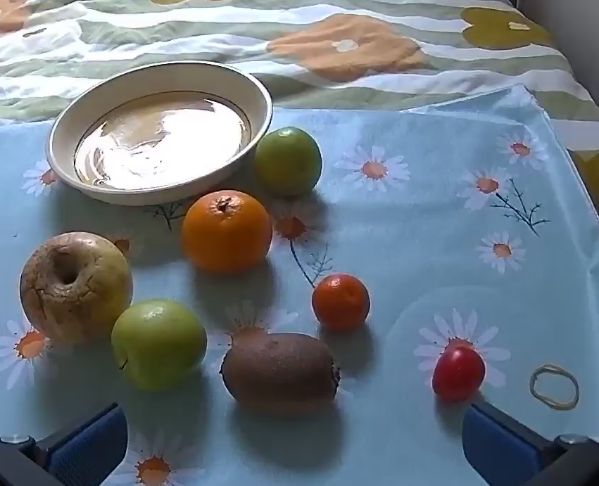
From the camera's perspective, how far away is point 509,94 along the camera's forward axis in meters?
0.524

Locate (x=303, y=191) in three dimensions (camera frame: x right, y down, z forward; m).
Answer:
(0.003, -0.040, 0.403)

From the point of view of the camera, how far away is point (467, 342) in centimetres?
32.9

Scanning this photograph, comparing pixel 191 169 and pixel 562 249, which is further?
pixel 191 169

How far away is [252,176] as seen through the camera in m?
0.430

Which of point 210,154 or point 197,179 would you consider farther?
point 210,154

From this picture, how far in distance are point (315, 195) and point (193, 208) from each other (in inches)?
4.33

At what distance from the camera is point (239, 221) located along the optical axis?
0.341 m

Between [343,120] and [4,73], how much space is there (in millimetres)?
847

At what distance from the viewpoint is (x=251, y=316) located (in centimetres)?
34.4

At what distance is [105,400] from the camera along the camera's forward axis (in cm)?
29.9

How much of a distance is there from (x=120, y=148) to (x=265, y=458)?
30.7cm

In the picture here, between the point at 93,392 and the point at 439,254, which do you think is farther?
the point at 439,254

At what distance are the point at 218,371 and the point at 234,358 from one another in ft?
0.102

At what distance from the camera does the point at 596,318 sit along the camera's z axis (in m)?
0.334

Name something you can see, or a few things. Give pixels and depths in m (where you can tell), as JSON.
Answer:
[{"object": "blue daisy cloth", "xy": [424, 216], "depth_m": 0.406}, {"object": "rubber band", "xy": [555, 387]}, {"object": "cream bowl", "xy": [72, 132], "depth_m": 0.455}, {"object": "wrinkled apple", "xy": [75, 287], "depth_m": 0.291}, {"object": "kiwi", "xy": [279, 373], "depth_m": 0.281}]

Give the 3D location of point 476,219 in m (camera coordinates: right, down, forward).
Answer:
(0.141, -0.020, 0.405)

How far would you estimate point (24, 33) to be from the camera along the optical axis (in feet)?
3.485
